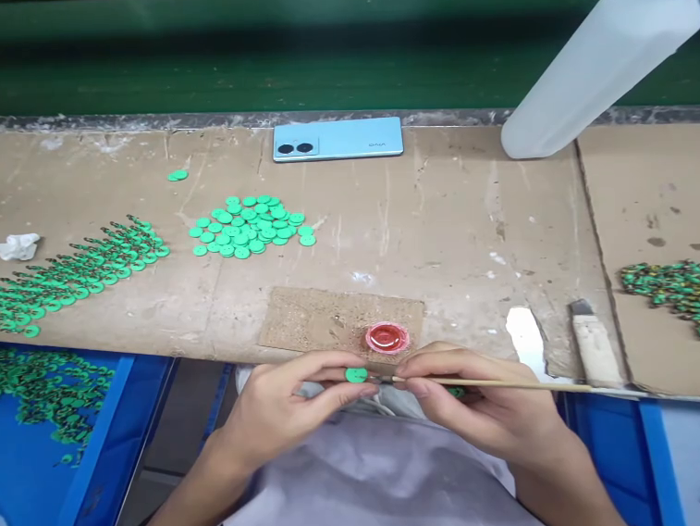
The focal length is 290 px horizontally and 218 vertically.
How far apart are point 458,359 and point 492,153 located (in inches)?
13.77

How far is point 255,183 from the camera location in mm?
374

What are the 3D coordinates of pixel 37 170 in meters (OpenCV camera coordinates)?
(-0.439, -0.174, 0.367)

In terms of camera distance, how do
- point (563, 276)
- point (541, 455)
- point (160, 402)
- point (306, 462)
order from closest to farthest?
point (541, 455) → point (306, 462) → point (563, 276) → point (160, 402)

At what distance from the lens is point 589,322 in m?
0.315

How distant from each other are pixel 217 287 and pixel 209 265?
3.8 centimetres

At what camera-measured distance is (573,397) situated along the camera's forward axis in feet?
1.638

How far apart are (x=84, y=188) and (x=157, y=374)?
394 mm

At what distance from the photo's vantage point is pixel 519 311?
325 mm

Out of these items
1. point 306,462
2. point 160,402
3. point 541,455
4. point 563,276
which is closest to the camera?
point 541,455

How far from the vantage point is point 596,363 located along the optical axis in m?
0.297

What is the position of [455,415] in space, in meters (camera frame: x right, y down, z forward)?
(0.061, 0.119, 0.173)

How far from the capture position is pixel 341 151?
39.0 cm

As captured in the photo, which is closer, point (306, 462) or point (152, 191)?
point (306, 462)

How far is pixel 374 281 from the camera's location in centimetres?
32.6

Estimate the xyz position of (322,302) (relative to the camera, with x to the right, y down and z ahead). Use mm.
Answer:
(-31, 56, 310)

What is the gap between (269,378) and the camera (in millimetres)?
187

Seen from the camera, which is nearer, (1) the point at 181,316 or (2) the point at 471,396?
(2) the point at 471,396

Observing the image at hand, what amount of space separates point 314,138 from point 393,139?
0.097 metres

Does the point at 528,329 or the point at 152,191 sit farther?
the point at 152,191

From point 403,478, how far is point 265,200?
17.04 inches

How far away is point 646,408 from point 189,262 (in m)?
0.604

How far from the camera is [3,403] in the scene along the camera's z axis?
1.318 feet
